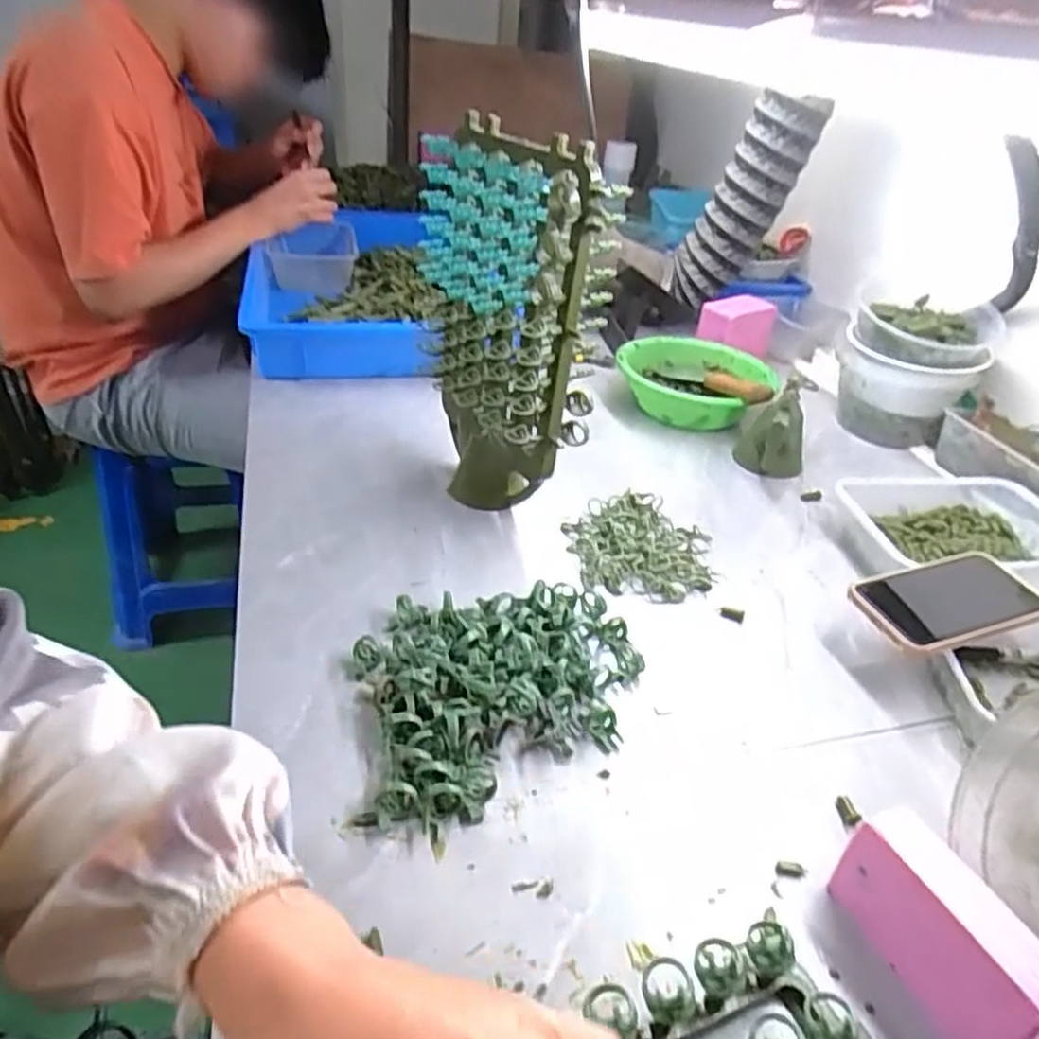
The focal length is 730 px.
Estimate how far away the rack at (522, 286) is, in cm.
67.9
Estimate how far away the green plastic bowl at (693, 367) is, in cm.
96.3
